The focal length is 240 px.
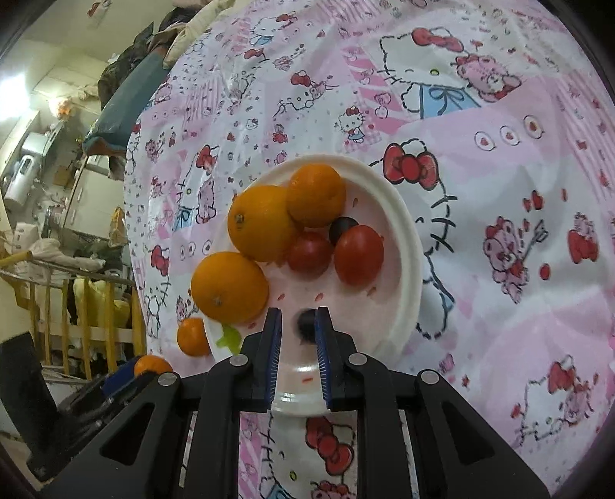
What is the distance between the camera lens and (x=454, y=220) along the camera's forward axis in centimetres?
11.4

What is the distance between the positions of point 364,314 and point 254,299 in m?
0.085

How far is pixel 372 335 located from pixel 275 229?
9.8 centimetres

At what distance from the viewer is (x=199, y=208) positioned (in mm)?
280

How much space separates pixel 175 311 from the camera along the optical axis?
27.7 cm

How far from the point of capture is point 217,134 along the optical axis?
0.301 metres

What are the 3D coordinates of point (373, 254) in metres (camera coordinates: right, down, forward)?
(0.044, -0.001, 0.133)

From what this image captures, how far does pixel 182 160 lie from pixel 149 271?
193 mm

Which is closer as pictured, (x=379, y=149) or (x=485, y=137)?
(x=485, y=137)

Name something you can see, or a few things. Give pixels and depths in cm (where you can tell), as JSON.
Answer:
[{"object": "small mandarin", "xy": [316, 195], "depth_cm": 15.1}, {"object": "dark grape", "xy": [342, 228]}]

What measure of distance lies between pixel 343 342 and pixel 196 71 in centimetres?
59.6

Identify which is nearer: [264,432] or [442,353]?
[442,353]

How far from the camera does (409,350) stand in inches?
4.86

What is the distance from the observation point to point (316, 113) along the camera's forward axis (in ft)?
0.658

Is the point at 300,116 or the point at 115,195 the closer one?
the point at 300,116

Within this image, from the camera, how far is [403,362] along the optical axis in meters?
0.123

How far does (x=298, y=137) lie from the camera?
21.1 cm

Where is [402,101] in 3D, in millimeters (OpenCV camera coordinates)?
(84, -124, 147)
